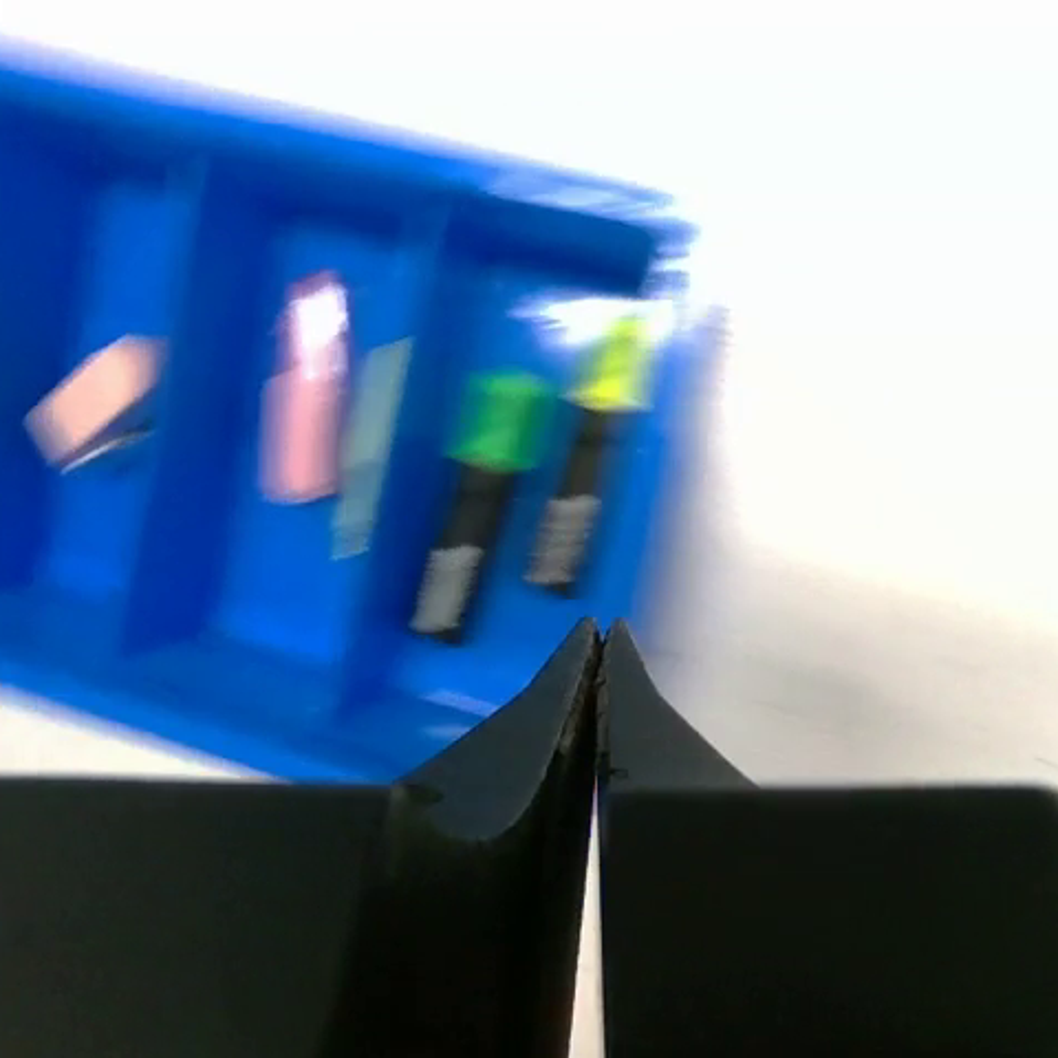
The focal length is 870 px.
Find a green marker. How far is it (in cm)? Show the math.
Pixel: (492, 450)
Edges: (436, 635), (518, 372)
Span in pixels = sqrt((518 - 436)^2 + (635 - 372)^2) = 275 px
True span: about 10.6 cm
Depth = focal length * true span / span in pixels = 870 * 10.6 / 275 = 33.5 cm
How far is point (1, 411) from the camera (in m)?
0.34
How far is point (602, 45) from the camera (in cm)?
31.7
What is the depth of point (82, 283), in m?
0.35
